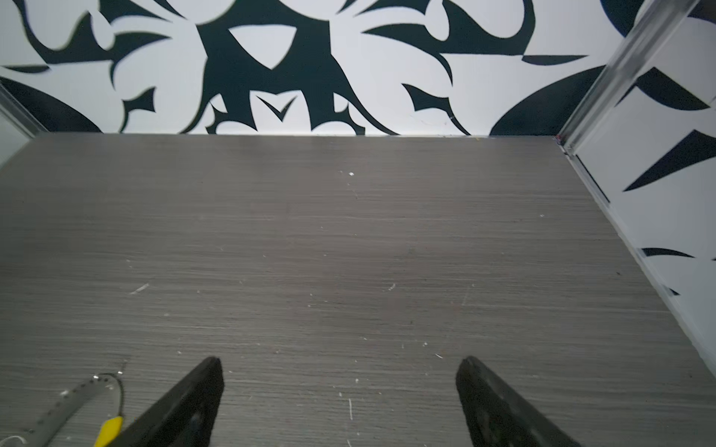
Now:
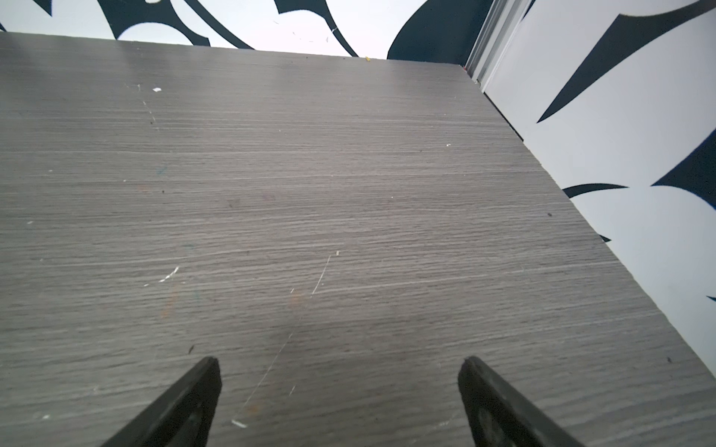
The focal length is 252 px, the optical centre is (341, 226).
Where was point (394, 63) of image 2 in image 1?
[498, 141]
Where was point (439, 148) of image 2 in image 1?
[534, 217]
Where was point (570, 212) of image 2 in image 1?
[635, 273]
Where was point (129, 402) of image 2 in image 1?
[395, 339]
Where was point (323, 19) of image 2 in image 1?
[445, 112]
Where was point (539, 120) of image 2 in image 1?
[625, 190]
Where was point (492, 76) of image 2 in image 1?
[583, 144]
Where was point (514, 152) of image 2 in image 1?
[595, 222]
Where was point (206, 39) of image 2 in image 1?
[363, 128]
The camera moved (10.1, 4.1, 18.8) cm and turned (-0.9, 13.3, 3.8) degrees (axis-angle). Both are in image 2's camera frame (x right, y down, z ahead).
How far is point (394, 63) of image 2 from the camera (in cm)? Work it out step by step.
In image 1: (498, 141)
Lens distortion: small, but non-square pixels can throw off triangulation
Depth by eye ≈ 37.7 cm
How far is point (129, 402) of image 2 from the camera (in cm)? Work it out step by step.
In image 1: (395, 339)
Lens distortion: small, but non-square pixels can throw off triangulation
Depth by eye ≈ 11.7 cm
